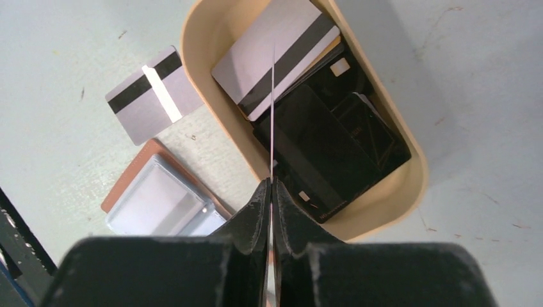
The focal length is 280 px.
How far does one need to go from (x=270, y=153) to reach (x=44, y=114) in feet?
0.774

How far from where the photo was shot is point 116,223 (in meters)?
0.265

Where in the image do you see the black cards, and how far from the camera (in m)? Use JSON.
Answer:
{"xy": [333, 147], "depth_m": 0.198}

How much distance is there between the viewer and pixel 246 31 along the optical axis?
0.656 feet

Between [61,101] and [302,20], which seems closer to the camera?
[302,20]

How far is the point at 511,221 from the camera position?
0.207 meters

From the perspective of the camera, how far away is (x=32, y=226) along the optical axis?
0.315 metres

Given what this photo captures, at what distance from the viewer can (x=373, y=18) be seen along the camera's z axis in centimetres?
19.1

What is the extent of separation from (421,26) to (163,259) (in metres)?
0.215

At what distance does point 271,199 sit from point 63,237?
1.046 ft

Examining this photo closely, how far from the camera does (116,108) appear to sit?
251 mm

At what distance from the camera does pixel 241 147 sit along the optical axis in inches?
7.58

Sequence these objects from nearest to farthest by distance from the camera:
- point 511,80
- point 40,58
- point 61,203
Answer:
1. point 511,80
2. point 40,58
3. point 61,203

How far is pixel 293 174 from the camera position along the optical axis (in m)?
0.210

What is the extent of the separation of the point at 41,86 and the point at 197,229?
0.203 meters

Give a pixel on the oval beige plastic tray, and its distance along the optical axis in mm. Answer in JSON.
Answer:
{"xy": [390, 192], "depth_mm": 206}

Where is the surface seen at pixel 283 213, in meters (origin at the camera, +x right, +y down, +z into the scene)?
(0.003, 0.021, 0.096)

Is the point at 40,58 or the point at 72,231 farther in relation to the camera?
the point at 72,231

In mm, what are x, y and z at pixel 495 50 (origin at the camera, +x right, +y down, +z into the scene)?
(147, -68, 181)
